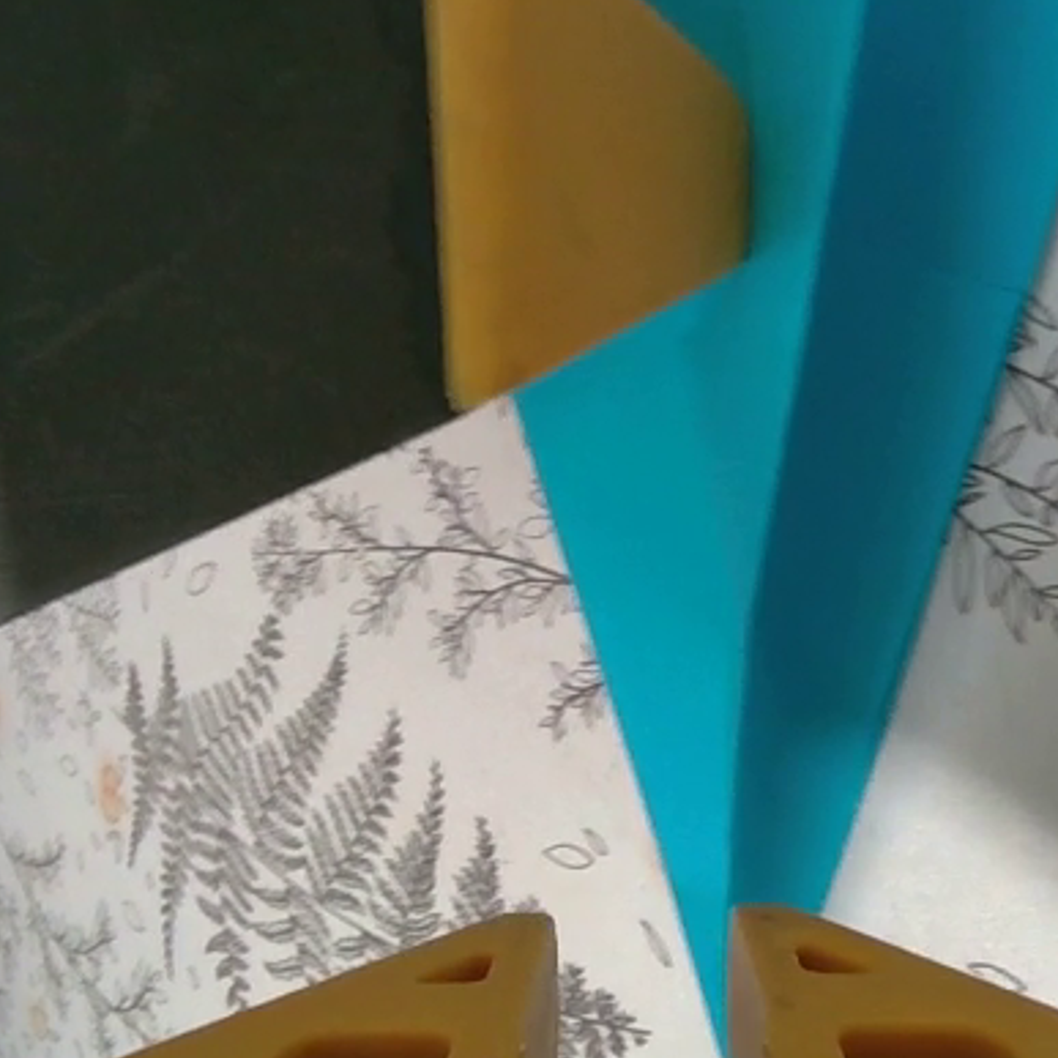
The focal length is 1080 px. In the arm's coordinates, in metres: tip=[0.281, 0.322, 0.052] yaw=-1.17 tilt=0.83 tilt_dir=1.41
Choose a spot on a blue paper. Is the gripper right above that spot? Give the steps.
Blue paper: pixel (753, 463)
Going straight down, the gripper lands at: (867, 860)
Gap right in the picture ≈ -0.011 m
Gap up in the picture ≈ 0.045 m
Picture right, in the arm's axes = (cos(yaw), sin(yaw)) = (cos(-1.17), sin(-1.17)) = (0.390, -0.921)
Picture up, in the arm's axes = (-sin(yaw), cos(yaw)) = (0.921, 0.390)
Move = gap right * picture right + gap up * picture up = -0.011 * (0.390, -0.921) + 0.045 * (0.921, 0.390) = (0.037, 0.028) m
Target = tip + move = (0.281, 0.322) + (0.037, 0.028) = (0.318, 0.350) m
Length of the move = sqrt(0.037^2 + 0.028^2) = 0.046 m
Lined up (within 0.02 m)? 0.046 >= 0.02, so no
